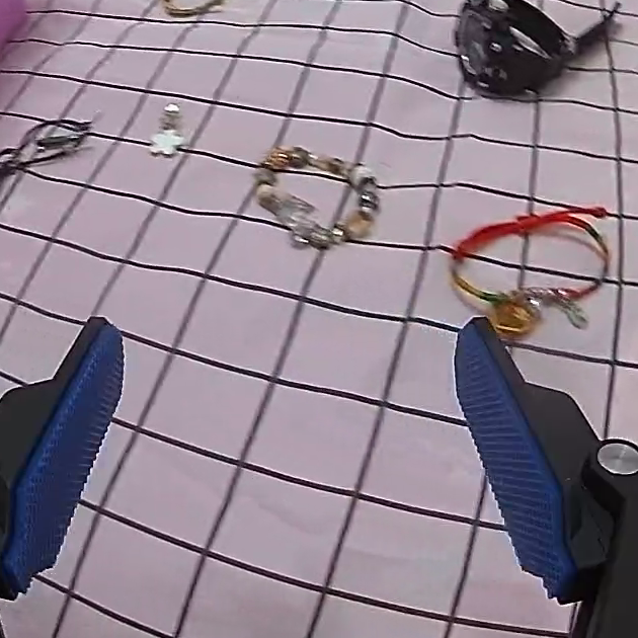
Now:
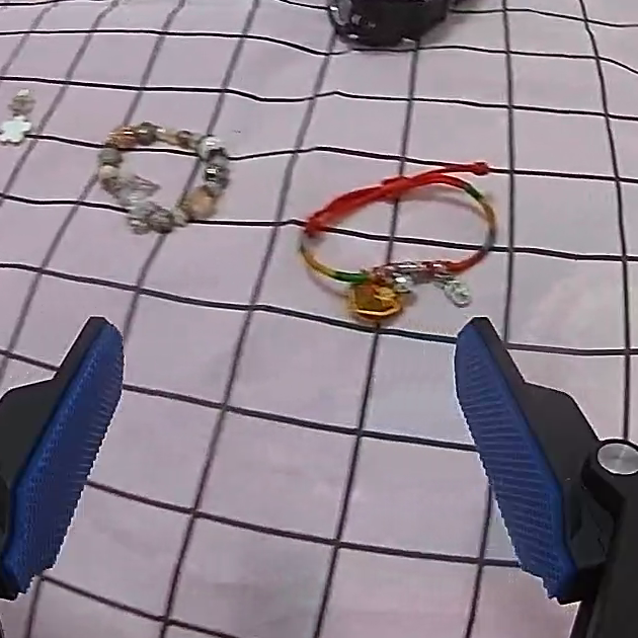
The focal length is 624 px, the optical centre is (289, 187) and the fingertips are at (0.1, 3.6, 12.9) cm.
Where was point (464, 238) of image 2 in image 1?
[583, 270]
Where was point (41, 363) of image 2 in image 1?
[207, 360]
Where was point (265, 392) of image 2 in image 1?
[419, 392]
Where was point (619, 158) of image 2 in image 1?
out of view
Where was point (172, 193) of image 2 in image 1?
[327, 214]
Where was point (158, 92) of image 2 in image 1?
[307, 120]
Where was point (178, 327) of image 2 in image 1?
[340, 333]
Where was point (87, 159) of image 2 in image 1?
[243, 177]
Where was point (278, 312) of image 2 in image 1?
[430, 324]
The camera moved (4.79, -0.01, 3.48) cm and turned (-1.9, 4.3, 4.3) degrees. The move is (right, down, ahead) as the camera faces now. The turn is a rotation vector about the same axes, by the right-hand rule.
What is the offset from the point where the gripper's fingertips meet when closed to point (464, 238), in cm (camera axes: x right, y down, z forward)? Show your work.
In image 1: (583, 270)
Lens distortion: too large to triangulate
Depth ≈ 23.4 cm
Right of the camera ≈ 6.8 cm
Down from the camera ≈ 2.0 cm
Offset = (right, down, depth) − fingertips = (6.8, 2.0, 23.4) − (0.1, 3.6, 12.9) = (6.7, -1.6, 10.5) cm
Between the fingers? no
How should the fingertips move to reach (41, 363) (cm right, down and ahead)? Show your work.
In image 1: (207, 360)
Lens distortion: too large to triangulate
Depth ≈ 22.1 cm
Right of the camera ≈ -9.6 cm
Down from the camera ≈ 6.8 cm
Offset = (right, down, depth) − fingertips = (-9.6, 6.8, 22.1) − (0.1, 3.6, 12.9) = (-9.7, 3.2, 9.2) cm
Between the fingers? no
